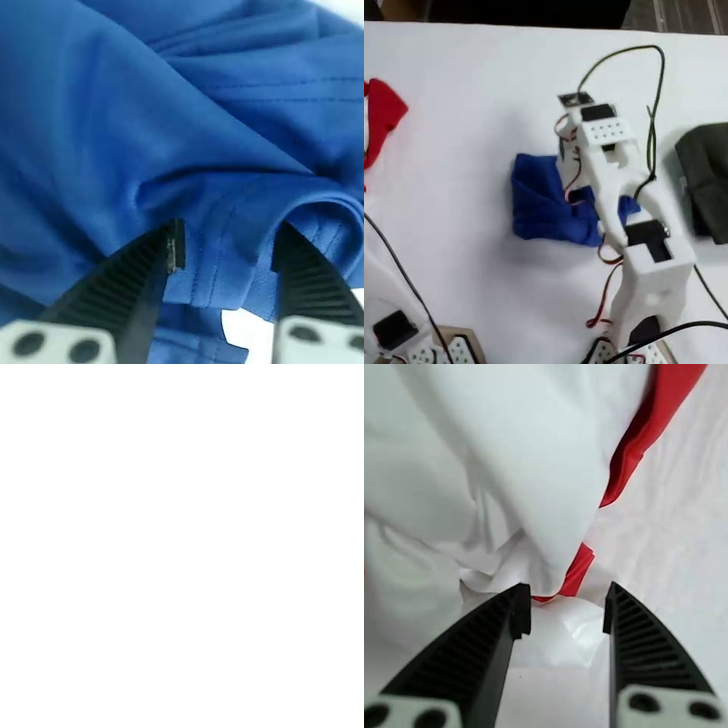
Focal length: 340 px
I'd like the distance from the camera to the spot at pixel (316, 225). -> Around 5 inches.
How far into the scene is the spot at pixel (151, 178), counting from the camera? -> Around 5 inches.
Depth-wise, the spot at pixel (288, 299) or the spot at pixel (133, 45): which comes first? -> The spot at pixel (288, 299).
Determine whether the spot at pixel (157, 190) is positioned at a distance of less than 2 inches from the camera. Answer yes or no. -> No.
What's the distance from my viewpoint to the spot at pixel (244, 114)? -> Around 5 inches.
